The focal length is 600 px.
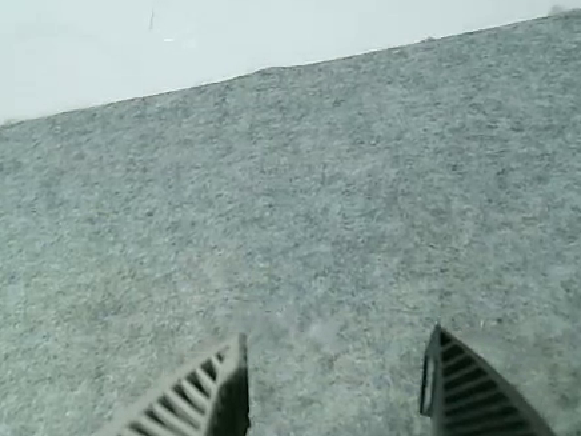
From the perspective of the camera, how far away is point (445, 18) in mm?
376

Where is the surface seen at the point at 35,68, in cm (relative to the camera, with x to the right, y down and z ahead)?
(-17.2, -10.0, 41.9)

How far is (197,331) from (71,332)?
6.4 cm

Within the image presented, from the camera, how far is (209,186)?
1.089 ft

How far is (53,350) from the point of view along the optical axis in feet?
0.902

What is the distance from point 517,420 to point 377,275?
0.534ft

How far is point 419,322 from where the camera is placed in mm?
235

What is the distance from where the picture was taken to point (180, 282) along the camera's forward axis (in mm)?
285

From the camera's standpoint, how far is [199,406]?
0.326 feet

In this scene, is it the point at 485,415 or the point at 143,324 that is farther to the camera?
the point at 143,324

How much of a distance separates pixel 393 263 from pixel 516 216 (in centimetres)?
5.8

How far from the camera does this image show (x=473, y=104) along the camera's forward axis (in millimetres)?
325

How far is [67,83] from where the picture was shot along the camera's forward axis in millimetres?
424

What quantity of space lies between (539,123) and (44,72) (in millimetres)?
319

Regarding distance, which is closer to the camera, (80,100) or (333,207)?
(333,207)

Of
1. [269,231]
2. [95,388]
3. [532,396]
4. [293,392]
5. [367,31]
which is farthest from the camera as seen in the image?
[367,31]

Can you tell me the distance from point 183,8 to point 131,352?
0.225m

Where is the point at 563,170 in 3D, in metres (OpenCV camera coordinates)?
(0.125, -0.022, 0.275)

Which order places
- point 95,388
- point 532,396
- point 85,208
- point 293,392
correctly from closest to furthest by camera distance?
point 532,396 < point 293,392 < point 95,388 < point 85,208

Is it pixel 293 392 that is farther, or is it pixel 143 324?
pixel 143 324

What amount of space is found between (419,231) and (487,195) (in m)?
0.037

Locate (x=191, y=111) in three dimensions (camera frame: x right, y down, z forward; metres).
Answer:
(-0.064, -0.068, 0.393)

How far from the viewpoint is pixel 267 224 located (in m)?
0.298
